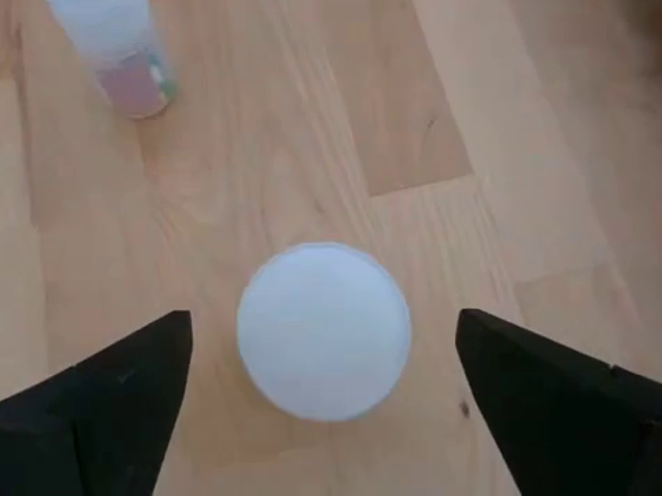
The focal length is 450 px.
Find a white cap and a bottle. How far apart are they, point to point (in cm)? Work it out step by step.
White cap: at (323, 323), depth ~ 11.2 cm
Bottle: at (108, 26), depth ~ 14.5 cm
Gap across the image ~ 11.4 cm
Depth gap = 14.5 - 11.2 = 3.3 cm
Straight-line distance = sqrt(gap across the image**2 + depth gap**2) = sqrt(11.4**2 + 3.3**2) = 11.9 cm
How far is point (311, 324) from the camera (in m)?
0.11
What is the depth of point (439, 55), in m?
0.21
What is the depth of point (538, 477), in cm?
7.8
